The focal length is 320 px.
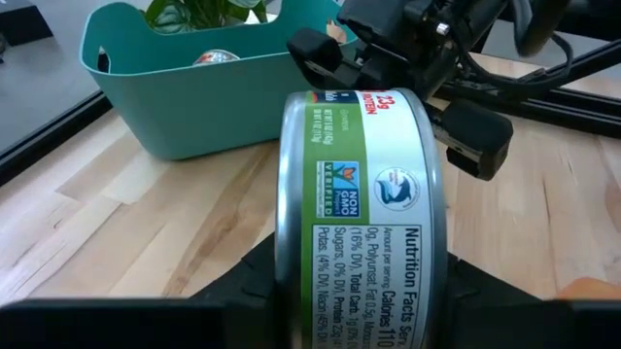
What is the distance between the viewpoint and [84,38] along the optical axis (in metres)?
0.299

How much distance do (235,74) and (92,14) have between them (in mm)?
188

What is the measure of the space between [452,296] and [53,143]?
0.451 metres

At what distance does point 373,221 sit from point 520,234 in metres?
0.319

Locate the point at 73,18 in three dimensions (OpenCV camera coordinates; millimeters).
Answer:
(-2026, -1328, 2684)

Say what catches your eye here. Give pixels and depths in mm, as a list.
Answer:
- teal bin (184, 96): 287 mm
- can (359, 213): 61 mm

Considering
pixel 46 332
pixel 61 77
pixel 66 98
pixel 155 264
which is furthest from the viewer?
pixel 61 77

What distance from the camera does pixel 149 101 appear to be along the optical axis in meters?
0.282

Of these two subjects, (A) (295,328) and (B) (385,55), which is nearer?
(A) (295,328)

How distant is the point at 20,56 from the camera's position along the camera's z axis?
2.224 meters

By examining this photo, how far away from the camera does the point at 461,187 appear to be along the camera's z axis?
349mm

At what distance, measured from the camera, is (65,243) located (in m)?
0.282

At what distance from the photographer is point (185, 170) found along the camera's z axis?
0.349m

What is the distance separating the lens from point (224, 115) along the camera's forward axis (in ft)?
1.043

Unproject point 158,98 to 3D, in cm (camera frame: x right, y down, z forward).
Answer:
(-13.6, -6.8, 28.2)

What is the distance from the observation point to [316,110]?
78mm

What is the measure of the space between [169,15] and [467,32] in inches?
15.25

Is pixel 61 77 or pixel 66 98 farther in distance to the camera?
pixel 61 77
